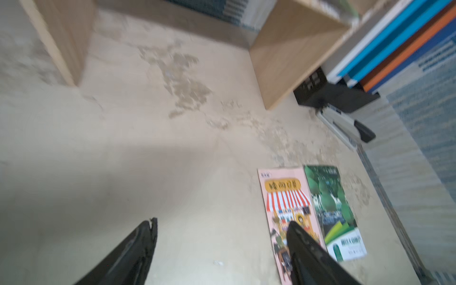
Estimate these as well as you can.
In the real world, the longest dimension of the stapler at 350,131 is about 14.3 centimetres.
